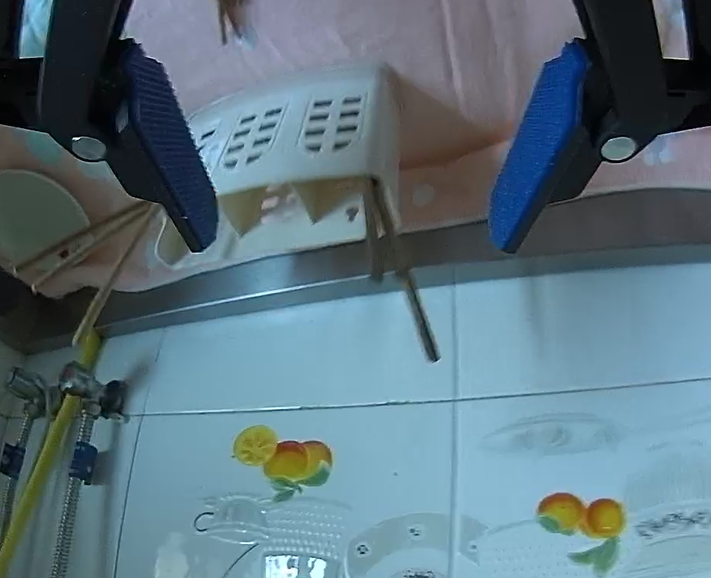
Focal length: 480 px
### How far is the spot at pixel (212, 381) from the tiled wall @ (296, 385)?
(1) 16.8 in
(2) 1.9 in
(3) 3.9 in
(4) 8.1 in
3

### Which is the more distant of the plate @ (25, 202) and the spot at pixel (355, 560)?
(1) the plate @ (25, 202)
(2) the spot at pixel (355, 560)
1

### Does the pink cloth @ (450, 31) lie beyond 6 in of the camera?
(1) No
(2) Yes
2

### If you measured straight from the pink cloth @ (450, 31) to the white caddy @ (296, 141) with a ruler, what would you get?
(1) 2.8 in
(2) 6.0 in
2

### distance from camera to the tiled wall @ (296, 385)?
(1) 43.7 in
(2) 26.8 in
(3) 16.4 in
3

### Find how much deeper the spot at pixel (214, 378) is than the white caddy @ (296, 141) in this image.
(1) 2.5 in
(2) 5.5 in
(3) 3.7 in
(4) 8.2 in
2

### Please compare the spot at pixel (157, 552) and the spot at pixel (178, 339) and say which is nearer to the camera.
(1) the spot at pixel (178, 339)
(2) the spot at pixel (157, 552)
2

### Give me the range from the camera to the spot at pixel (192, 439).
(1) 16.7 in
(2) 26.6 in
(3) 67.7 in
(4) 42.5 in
1

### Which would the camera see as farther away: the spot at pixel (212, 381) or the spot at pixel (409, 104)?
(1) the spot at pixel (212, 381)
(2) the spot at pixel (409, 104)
1

